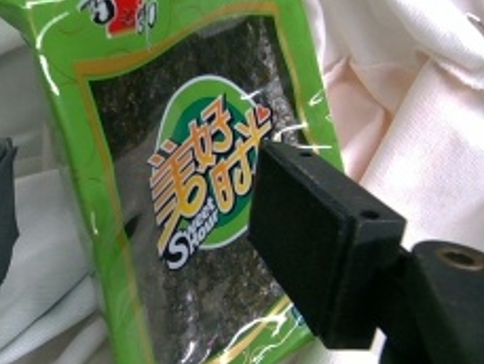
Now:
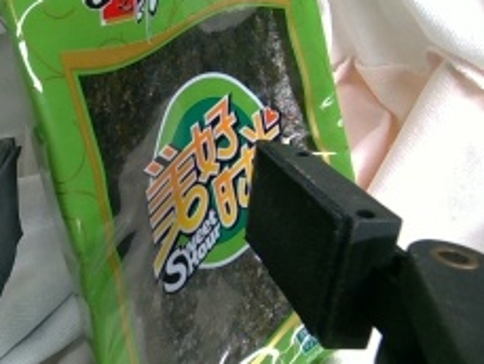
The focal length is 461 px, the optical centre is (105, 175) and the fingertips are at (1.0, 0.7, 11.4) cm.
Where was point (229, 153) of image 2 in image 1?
[224, 146]
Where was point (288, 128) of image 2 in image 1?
[280, 123]
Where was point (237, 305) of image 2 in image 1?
[235, 283]
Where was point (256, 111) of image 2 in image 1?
[249, 108]
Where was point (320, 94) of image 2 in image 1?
[308, 92]
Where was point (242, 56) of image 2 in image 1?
[235, 59]
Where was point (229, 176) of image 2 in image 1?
[225, 167]
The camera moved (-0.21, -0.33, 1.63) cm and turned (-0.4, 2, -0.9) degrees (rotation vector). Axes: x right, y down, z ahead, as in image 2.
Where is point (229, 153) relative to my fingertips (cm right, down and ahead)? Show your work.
In image 1: (224, 146)
Lens distortion: small
Without the rotation = (224, 146) rotated by (0.4, -2, 0.9) degrees = (207, 145)
Parallax in x = 207 - 229 = -22 px
Pixels from centre = 207 - 105 = 102 px
Depth = (focal length × move right - pixels from centre × move ahead) / parallax = (461 × (-0.21) - 102 × 1.63) / (-22) = (-96.81 - 166.26) / (-22) = -263.07 / (-22) = 12.0 cm
Right of the camera = (x - centre x) × depth / focal length = (229 - 105) × 12.0 / 461 = 3.2 cm
Down from the camera = (y - centre y) × depth / focal length = (153 - 175) × 12.0 / 461 = -0.6 cm
Offset = (right, down, depth) - fingertips = (3.2, -0.6, 12.0) - (1.0, 0.7, 11.4) = (2.2, -1.3, 0.6) cm
Would closing now pinch that exact spot? maybe
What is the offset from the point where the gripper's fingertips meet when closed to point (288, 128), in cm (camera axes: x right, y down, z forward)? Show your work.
In image 1: (280, 123)
Lens distortion: small
Without the rotation = (280, 123) rotated by (0.4, -2, 0.9) degrees = (263, 123)
Parallax in x = 263 - 288 = -25 px
Pixels from centre = 263 - 105 = 158 px
Depth = (focal length × move right - pixels from centre × move ahead) / parallax = (461 × (-0.21) - 158 × 1.63) / (-25) = (-96.81 - 257.54) / (-25) = -354.35 / (-25) = 14.2 cm
Right of the camera = (x - centre x) × depth / focal length = (288 - 105) × 14.2 / 461 = 5.6 cm
Down from the camera = (y - centre y) × depth / focal length = (128 - 175) × 14.2 / 461 = -1.4 cm
Offset = (right, down, depth) - fingertips = (5.6, -1.4, 14.2) - (1.0, 0.7, 11.4) = (4.6, -2.1, 2.8) cm
Would closing now pinch that exact spot? no
